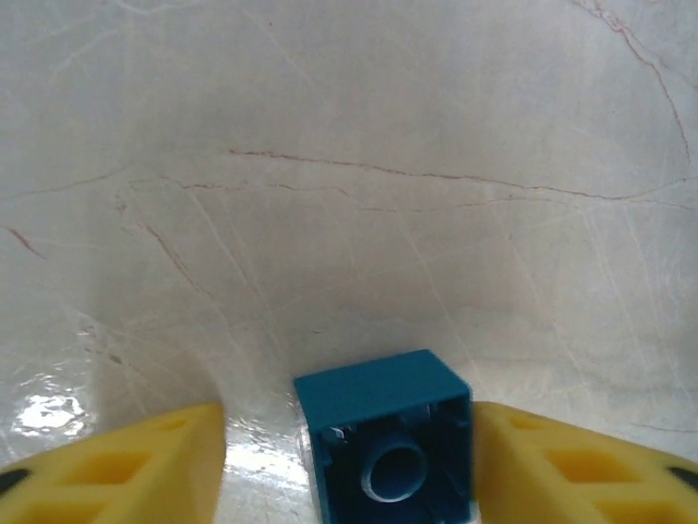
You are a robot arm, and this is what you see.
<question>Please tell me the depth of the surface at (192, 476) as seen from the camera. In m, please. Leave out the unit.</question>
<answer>0.074</answer>
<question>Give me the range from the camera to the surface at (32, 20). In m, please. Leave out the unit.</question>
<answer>0.070</answer>
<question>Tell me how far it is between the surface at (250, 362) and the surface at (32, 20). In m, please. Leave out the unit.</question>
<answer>0.072</answer>
